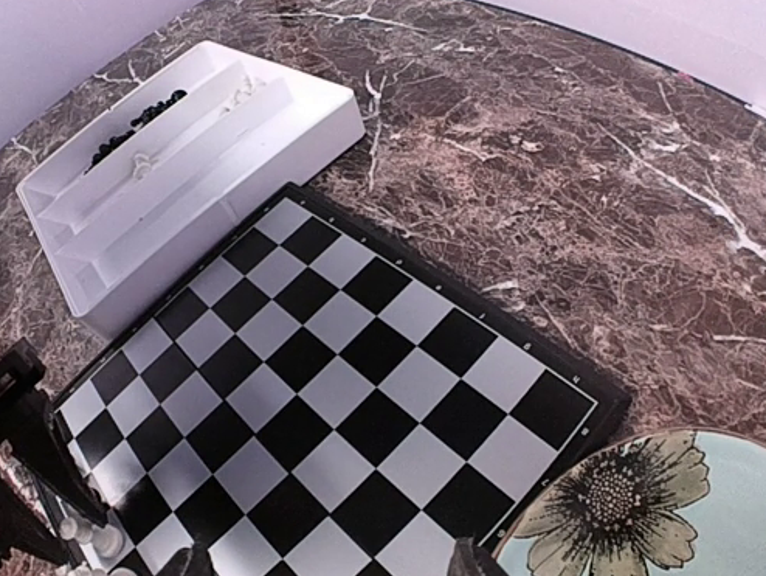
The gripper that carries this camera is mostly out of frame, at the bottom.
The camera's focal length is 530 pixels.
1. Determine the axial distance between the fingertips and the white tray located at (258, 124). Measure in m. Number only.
0.435
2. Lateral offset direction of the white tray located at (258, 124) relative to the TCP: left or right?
left
